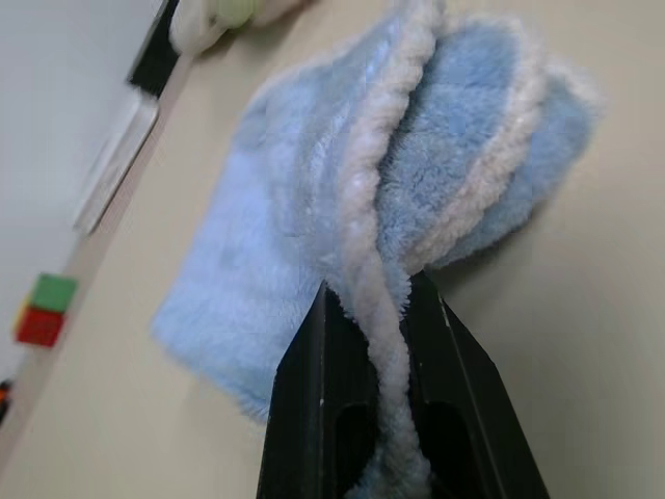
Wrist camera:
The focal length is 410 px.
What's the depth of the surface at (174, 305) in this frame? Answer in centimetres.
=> 14
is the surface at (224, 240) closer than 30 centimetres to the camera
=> yes
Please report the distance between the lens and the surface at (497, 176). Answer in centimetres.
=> 7
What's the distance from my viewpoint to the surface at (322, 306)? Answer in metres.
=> 0.07
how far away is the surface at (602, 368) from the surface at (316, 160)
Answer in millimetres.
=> 72
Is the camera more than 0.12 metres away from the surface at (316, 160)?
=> no
